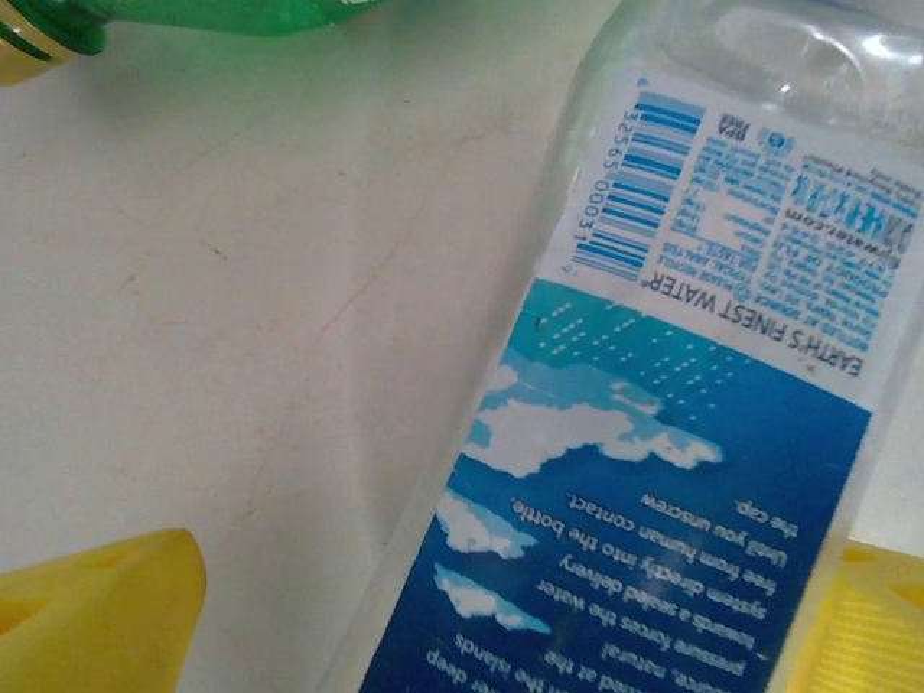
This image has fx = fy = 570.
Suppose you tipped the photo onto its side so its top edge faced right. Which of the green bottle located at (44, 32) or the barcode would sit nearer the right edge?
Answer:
the green bottle
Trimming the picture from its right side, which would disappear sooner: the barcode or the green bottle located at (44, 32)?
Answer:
the barcode
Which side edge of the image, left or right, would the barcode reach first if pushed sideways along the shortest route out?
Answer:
right
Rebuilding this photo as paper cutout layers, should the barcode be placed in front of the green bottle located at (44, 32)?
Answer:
yes
